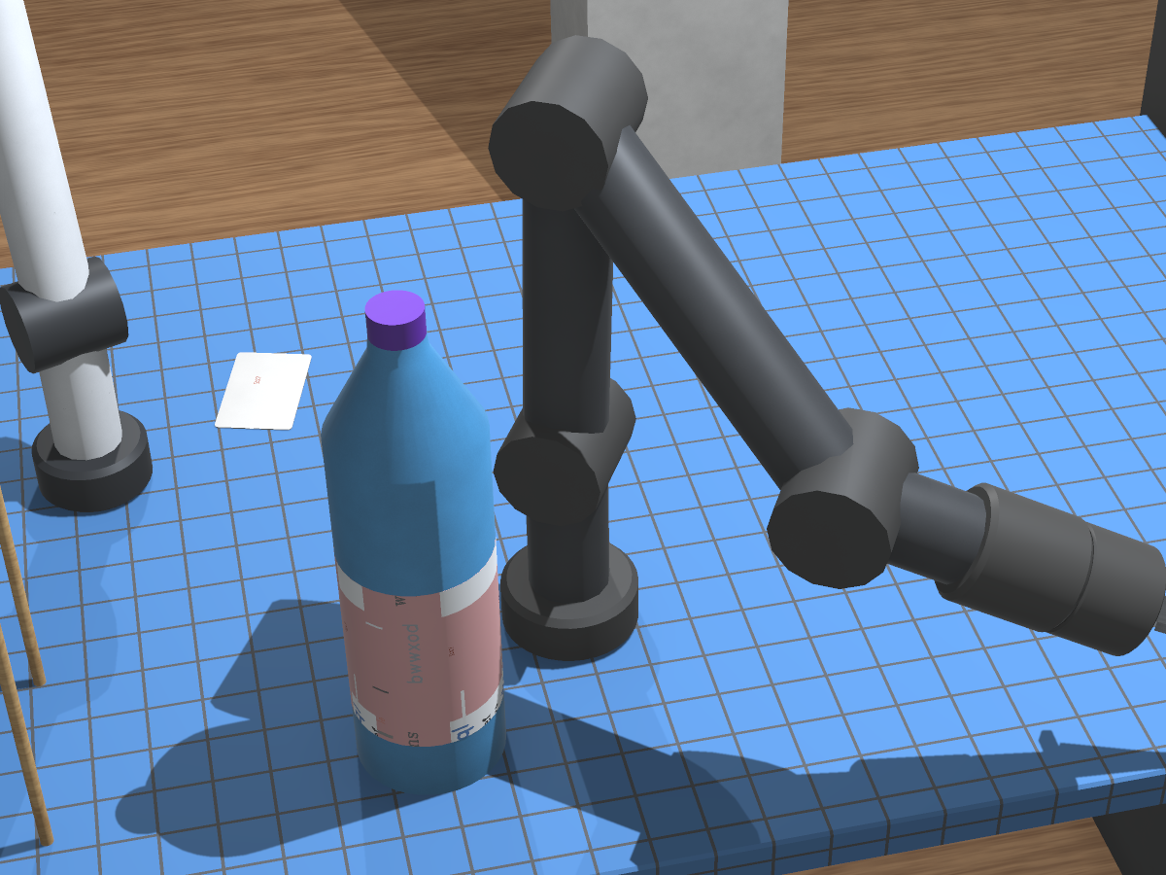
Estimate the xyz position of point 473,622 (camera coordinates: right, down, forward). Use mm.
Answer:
(-59, 100, 1218)

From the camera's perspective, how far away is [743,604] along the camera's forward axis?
4.604 feet

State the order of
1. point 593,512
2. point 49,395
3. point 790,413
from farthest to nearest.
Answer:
point 49,395
point 593,512
point 790,413

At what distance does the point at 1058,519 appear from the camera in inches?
46.30

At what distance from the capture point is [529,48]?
342.5 cm

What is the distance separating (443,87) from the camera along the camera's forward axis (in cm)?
333.6

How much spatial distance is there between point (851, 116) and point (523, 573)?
2.00 metres

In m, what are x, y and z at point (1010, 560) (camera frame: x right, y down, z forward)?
(0.220, 0.063, 1.156)

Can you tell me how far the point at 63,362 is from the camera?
1.42 metres

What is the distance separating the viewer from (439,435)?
3.738 feet

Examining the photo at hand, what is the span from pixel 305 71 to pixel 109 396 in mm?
1999

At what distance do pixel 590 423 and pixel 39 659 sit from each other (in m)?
0.37

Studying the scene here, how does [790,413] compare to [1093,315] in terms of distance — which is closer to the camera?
[790,413]

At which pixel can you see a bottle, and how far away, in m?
(416, 559), 1.171 m

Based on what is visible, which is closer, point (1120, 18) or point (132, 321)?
point (132, 321)

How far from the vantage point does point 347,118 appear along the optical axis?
3.27 m

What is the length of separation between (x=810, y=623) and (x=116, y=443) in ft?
1.54

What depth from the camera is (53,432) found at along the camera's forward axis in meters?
1.47
